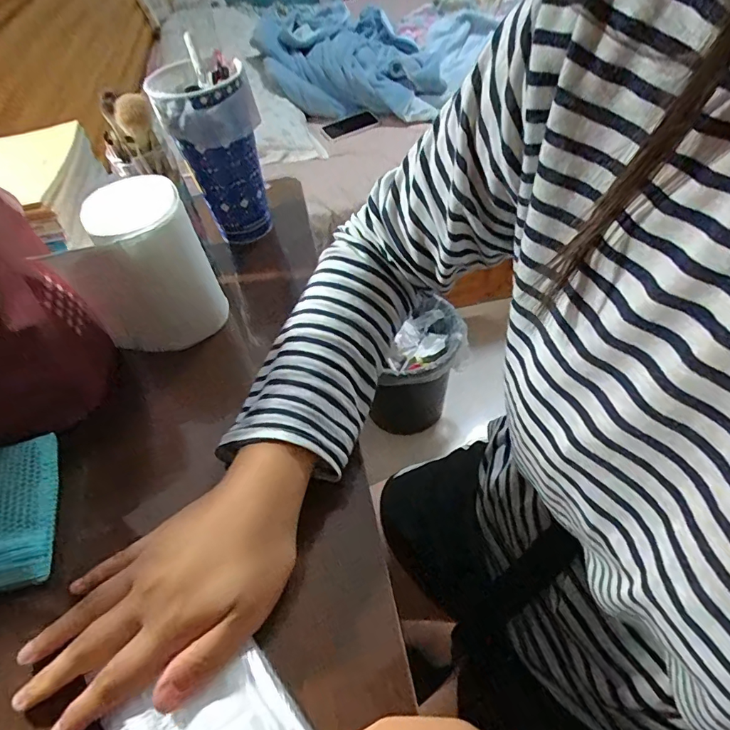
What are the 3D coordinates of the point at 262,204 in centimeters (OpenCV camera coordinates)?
(-11.2, -17.5, 50.7)

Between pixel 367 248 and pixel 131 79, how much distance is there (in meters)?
1.679

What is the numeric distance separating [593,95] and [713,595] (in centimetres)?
21.4

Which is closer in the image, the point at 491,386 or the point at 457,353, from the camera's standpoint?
the point at 457,353

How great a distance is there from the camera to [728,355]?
171 millimetres

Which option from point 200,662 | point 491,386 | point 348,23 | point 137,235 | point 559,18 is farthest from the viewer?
point 348,23

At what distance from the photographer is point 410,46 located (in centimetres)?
150.1

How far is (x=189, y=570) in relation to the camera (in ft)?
0.872

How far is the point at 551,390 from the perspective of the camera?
255 mm

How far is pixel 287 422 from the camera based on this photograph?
302mm

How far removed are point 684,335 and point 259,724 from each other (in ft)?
0.894

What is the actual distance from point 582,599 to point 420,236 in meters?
0.311

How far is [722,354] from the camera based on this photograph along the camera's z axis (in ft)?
0.566

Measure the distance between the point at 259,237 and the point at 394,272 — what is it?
23.7 centimetres

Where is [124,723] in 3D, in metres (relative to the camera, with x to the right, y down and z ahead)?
(-0.126, 0.187, 0.244)

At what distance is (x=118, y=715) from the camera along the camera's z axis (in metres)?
0.246

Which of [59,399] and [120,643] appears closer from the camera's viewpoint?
[120,643]

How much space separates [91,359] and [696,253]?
39.5 centimetres

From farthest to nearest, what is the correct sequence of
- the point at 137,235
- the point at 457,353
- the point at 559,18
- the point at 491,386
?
the point at 491,386 → the point at 457,353 → the point at 137,235 → the point at 559,18

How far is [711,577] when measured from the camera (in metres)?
0.190

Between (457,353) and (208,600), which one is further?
(457,353)

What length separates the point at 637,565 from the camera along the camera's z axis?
229 mm

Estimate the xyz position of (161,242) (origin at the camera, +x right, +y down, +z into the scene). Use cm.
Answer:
(-15.6, -9.4, 35.8)
